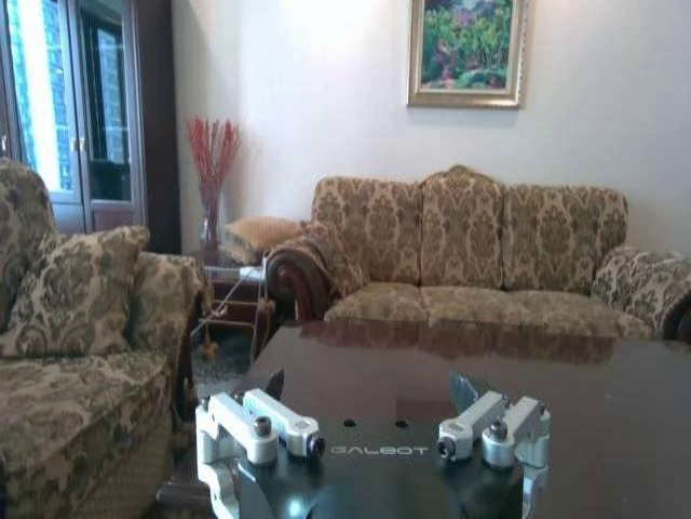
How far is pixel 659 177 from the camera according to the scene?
2.480 metres

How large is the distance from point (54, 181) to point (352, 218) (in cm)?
220.3

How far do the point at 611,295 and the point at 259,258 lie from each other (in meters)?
2.129

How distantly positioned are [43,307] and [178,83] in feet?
6.492

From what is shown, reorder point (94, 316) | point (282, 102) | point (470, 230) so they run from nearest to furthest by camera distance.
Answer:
point (94, 316) < point (470, 230) < point (282, 102)

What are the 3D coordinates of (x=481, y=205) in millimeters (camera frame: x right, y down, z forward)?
(892, -276, 2359)

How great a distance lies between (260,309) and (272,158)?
1.164m

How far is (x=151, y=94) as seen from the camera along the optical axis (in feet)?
8.249

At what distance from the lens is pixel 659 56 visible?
2.408m

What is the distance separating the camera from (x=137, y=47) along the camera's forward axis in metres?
2.371

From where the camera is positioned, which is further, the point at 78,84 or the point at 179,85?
the point at 179,85

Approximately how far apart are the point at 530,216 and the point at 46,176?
11.265ft

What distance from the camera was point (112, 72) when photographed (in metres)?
2.466

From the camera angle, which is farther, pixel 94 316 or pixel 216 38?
pixel 216 38

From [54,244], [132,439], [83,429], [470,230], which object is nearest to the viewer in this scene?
[83,429]

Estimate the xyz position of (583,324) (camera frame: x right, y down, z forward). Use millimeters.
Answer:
(1162, 238, 1718)

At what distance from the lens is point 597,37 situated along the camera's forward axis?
2.441 m

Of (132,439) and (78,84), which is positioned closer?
(132,439)

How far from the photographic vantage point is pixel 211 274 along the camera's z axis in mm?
2185

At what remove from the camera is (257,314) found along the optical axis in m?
1.957

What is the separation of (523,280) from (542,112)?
3.195 feet

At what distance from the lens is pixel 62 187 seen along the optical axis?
258.1cm

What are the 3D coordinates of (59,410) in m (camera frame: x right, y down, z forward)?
(-0.759, 0.296, 0.918)
